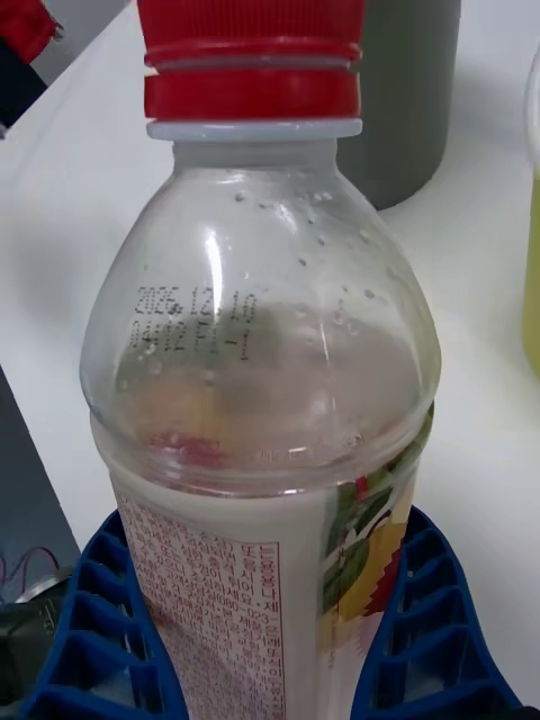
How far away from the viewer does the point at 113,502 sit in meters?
0.445

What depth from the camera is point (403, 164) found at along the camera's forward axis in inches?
14.54

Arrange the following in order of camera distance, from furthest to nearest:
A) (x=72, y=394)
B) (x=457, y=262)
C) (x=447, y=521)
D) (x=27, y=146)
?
(x=27, y=146), (x=72, y=394), (x=457, y=262), (x=447, y=521)

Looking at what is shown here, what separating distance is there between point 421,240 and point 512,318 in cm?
11.0

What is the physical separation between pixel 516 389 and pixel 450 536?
125 millimetres

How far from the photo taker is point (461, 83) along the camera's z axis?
0.447m

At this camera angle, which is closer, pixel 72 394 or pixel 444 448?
pixel 444 448

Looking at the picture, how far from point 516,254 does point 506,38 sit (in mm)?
247

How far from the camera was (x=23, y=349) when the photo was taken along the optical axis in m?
0.566

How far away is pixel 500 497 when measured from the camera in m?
0.327

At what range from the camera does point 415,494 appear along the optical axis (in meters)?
0.349

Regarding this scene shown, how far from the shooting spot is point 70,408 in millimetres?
506

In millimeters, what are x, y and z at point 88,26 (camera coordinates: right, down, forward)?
(-464, -883, 1144)

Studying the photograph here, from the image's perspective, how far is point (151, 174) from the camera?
0.586m

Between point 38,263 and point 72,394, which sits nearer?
point 72,394

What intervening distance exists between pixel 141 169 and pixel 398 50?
1.381 ft

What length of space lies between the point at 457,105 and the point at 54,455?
0.564m

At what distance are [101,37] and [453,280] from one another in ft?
2.437

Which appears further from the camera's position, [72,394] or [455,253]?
[72,394]

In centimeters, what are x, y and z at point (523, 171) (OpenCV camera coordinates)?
(23.3, -17.3, 39.4)

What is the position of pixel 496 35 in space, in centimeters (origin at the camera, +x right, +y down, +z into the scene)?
(23.7, -33.6, 44.8)

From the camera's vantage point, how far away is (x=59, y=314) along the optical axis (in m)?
0.567

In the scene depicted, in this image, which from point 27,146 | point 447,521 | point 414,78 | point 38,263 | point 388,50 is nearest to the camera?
point 388,50
